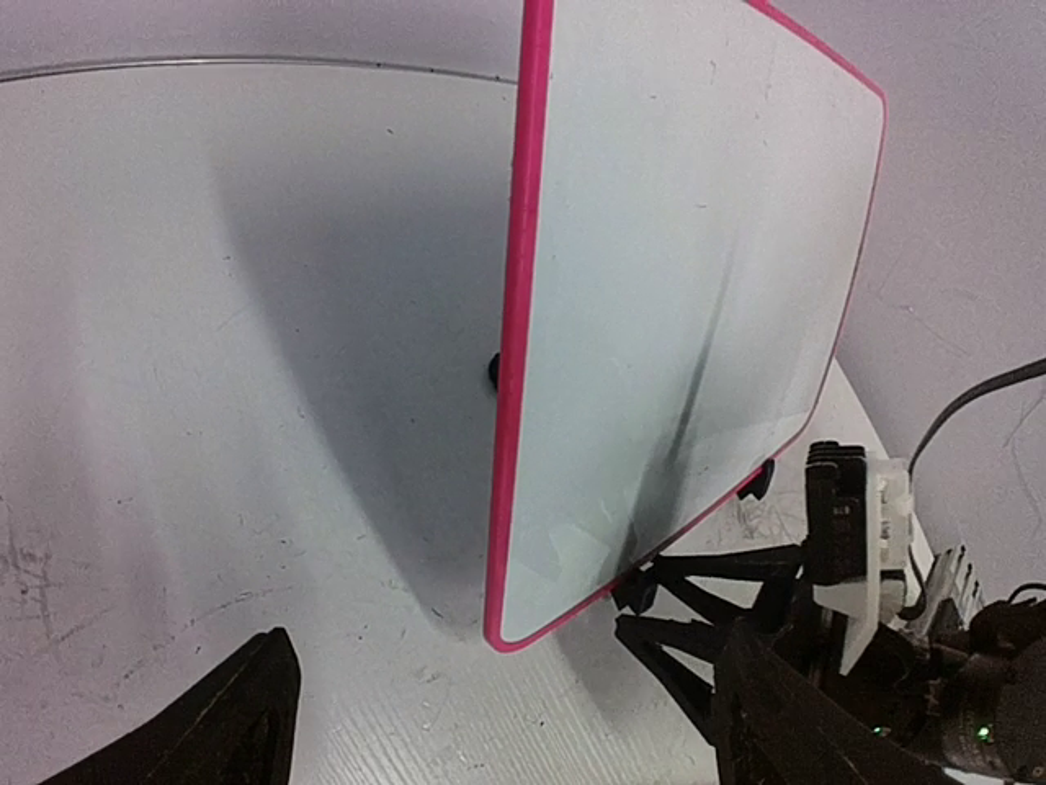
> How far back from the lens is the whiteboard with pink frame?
It's roughly 7.0 inches from the lens.
